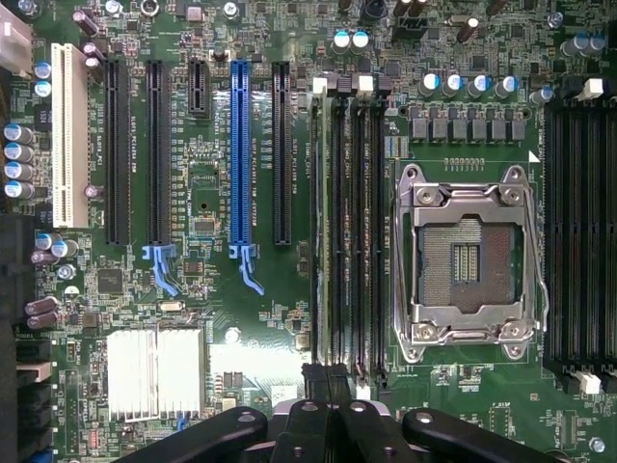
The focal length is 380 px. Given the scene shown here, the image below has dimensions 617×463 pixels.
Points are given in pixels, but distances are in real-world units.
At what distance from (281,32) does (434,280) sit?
5.94 inches

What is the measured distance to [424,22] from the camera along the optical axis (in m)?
0.189

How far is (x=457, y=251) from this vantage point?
19.7 centimetres

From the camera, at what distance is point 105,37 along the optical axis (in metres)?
0.190

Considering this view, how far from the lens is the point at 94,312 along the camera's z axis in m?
0.191

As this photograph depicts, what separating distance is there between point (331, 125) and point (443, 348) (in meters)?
0.131

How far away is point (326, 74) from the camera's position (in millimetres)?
193

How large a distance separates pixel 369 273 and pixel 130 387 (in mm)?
131

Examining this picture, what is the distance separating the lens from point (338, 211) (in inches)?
7.70

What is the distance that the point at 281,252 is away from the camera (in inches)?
7.70

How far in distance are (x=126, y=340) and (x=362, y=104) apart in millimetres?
165

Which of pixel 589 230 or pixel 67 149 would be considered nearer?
pixel 67 149

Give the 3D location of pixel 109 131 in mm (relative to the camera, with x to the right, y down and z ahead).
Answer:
(-98, -52, 187)

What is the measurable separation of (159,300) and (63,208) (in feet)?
0.204

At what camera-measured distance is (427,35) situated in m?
0.199

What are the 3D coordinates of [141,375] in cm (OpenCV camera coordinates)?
(-8.2, 6.9, 18.5)

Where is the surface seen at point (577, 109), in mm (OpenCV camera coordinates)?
(143, -67, 198)

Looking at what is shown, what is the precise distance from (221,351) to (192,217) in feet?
0.230

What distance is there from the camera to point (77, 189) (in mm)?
181
